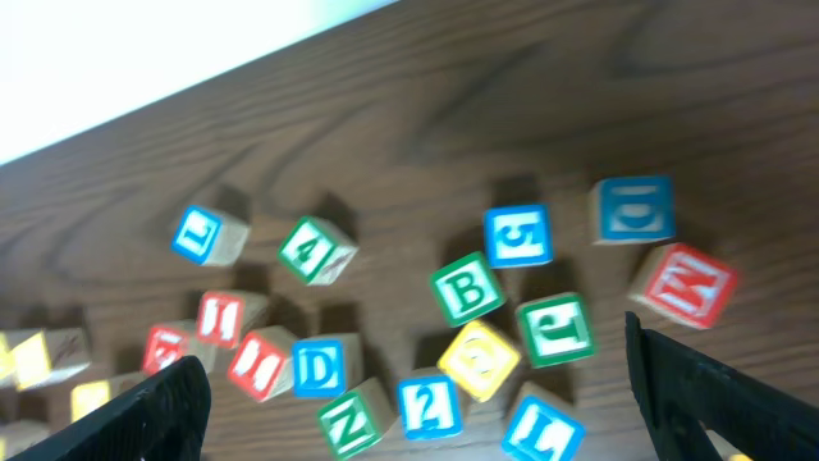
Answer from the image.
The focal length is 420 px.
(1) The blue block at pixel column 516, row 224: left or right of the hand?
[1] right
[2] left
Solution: [1] right
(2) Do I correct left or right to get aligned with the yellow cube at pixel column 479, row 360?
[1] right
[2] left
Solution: [1] right
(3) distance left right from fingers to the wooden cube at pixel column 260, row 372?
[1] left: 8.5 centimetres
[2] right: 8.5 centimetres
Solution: [1] left: 8.5 centimetres
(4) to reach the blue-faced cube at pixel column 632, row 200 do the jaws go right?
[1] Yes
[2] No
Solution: [1] Yes
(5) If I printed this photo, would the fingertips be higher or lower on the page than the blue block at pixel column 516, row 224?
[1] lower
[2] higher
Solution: [1] lower
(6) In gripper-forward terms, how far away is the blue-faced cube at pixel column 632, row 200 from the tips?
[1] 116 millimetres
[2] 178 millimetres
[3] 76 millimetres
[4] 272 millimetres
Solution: [1] 116 millimetres
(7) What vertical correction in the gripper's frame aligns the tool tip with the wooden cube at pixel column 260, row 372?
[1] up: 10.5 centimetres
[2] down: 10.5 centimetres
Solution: [2] down: 10.5 centimetres
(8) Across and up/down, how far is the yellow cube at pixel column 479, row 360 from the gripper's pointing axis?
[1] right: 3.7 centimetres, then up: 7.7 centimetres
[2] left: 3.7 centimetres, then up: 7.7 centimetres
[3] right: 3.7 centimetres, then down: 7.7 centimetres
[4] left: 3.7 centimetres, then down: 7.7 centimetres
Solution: [3] right: 3.7 centimetres, then down: 7.7 centimetres
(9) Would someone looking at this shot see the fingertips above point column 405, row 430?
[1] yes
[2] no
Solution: [1] yes
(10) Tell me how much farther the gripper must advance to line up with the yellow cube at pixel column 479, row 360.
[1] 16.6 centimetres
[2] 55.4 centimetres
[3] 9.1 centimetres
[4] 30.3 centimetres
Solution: [3] 9.1 centimetres
